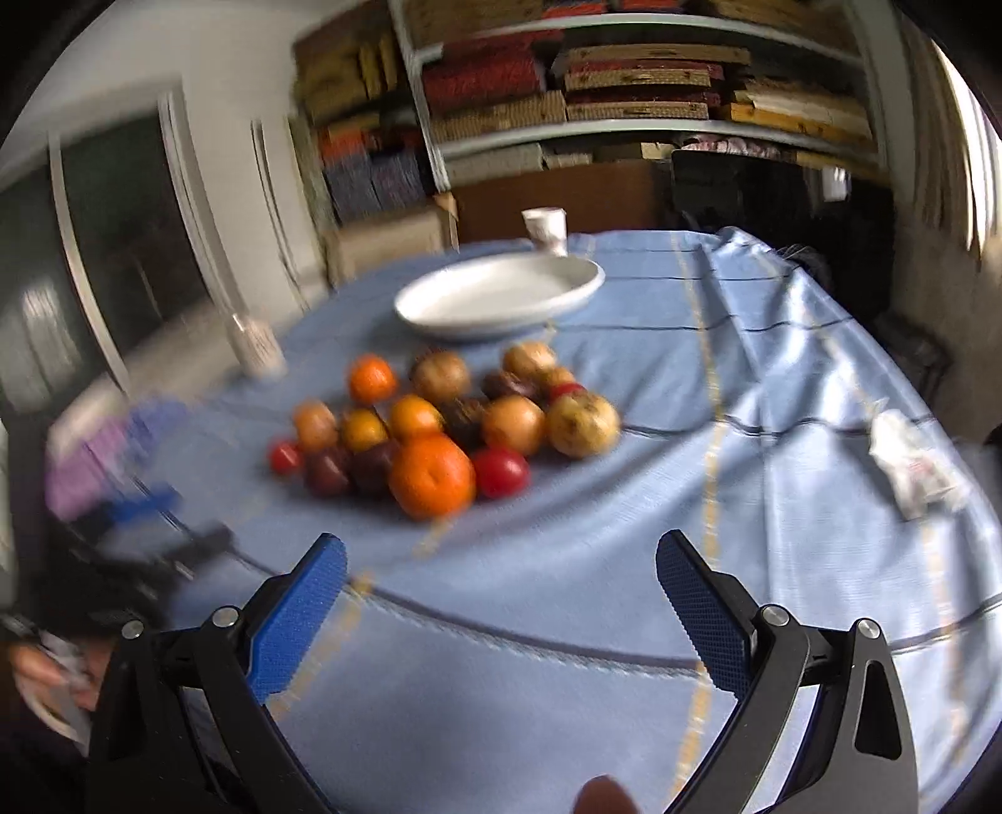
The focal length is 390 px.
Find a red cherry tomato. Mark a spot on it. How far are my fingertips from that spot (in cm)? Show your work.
Where the fingertips would meet: at (507, 533), depth ≈ 12.9 cm
Red cherry tomato: at (502, 470), depth ≈ 21.7 cm
Ahead = object depth - fingertip depth = 21.7 - 12.9 = 8.8 cm
Right of the fingertips ≈ -0.2 cm
Down from the fingertips ≈ -1.2 cm
Distance = √(ahead² + right² + down²) = √(8.8² + (-0.2)² + (-1.2)²) = 8.9 cm
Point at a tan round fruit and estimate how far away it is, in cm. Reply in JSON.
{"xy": [582, 422], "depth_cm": 21.9}
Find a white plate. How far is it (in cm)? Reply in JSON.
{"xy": [481, 298], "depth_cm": 50.2}
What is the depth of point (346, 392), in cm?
37.8
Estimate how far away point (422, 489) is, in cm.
20.1
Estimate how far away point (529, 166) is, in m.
1.264
